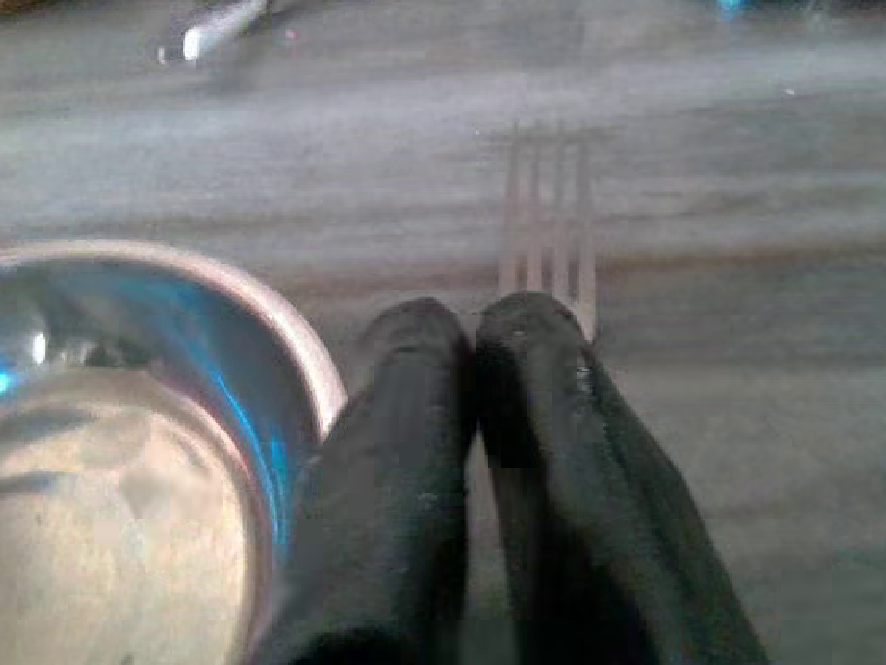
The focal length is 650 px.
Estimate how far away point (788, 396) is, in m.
0.128
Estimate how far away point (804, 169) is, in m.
0.190
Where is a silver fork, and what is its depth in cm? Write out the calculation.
Position in the image: (549, 218)
Opposite edges: (505, 232), (592, 232)
Apparent span = 592 - 505 = 87 px
Real span ~ 2.4 cm
Distance from the camera = focal length * real span / apparent span = 650 * 2.4 / 87 = 17.9 cm
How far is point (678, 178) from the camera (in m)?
0.192
